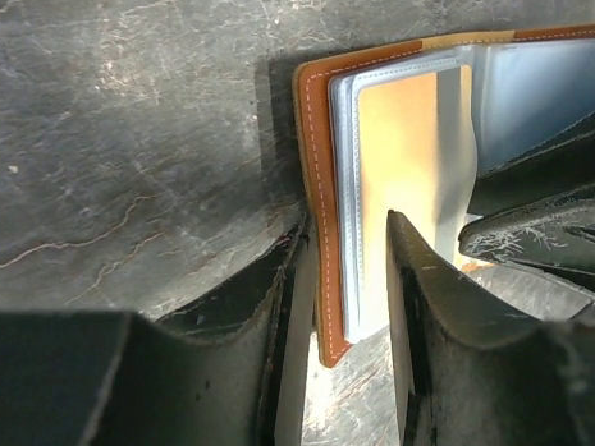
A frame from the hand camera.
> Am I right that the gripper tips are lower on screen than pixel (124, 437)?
no
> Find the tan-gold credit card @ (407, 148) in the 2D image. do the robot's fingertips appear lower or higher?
lower
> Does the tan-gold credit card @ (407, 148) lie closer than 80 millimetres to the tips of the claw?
yes
